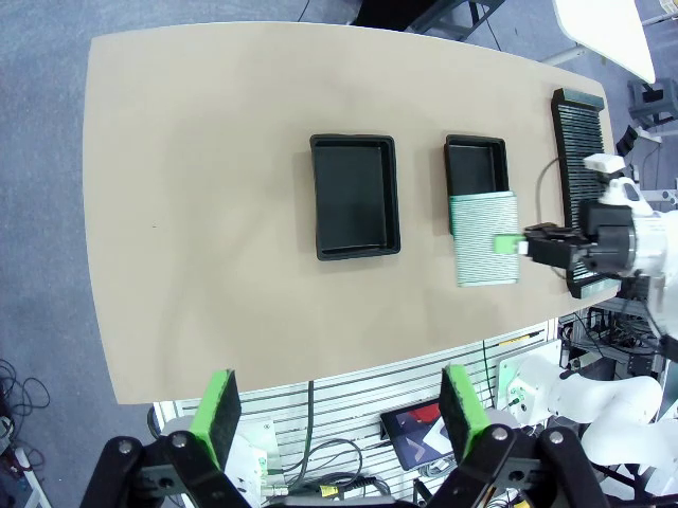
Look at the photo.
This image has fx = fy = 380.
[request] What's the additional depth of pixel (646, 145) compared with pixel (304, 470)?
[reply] 1647 mm
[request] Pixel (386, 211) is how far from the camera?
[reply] 620 mm
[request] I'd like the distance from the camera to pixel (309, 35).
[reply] 556 mm
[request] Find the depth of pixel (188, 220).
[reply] 530 mm
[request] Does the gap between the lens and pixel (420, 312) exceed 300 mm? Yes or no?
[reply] yes
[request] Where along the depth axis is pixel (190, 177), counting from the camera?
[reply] 525 mm
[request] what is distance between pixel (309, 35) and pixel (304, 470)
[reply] 830 mm
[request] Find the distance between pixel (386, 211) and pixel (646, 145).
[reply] 3191 mm
